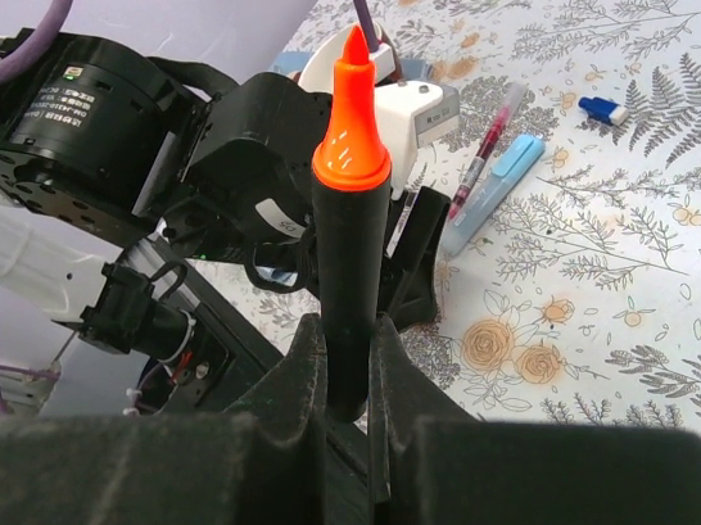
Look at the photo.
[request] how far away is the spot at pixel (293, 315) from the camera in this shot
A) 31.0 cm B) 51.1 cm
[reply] B)
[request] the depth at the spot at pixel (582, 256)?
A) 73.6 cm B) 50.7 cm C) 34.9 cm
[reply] C)
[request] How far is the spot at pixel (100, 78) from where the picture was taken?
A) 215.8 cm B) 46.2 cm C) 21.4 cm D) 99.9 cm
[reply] C)
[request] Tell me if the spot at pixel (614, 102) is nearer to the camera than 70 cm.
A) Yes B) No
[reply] A)
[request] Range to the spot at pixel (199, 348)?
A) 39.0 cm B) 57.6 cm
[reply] B)
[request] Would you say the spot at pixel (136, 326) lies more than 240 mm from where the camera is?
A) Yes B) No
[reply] A)
